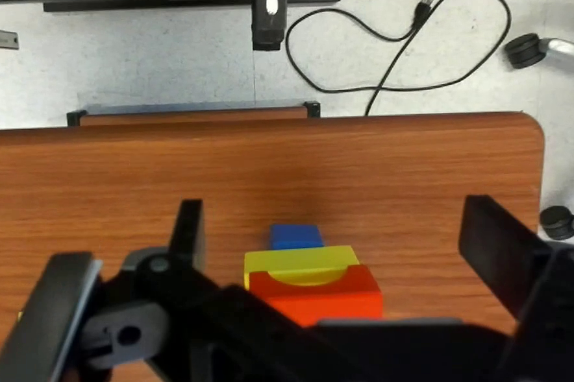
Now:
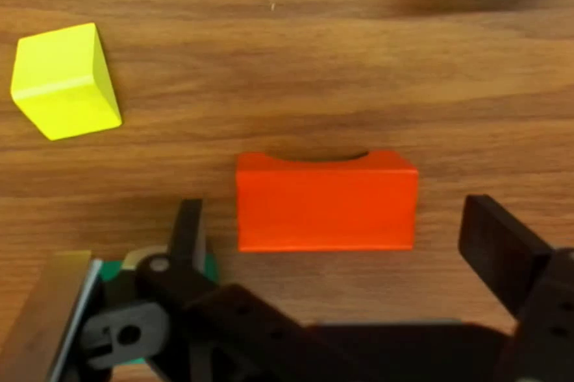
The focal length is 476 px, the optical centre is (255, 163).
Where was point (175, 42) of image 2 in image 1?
hidden
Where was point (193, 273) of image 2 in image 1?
on the gripper
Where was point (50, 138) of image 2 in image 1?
hidden
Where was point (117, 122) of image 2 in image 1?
hidden
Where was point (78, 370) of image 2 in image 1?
on the gripper
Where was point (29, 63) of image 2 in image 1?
hidden
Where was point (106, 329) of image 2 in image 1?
on the gripper
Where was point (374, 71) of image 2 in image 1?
hidden
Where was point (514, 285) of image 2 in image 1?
on the gripper
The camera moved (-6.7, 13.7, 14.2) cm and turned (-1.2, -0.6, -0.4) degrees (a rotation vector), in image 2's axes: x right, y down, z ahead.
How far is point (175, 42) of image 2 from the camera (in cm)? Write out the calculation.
Same point in image 1: hidden, so can't triangulate
Depth ≈ 17.7 cm
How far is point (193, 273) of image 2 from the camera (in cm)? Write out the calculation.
Same point in image 1: it moves with the camera, so can't triangulate
Depth ≈ 11.1 cm
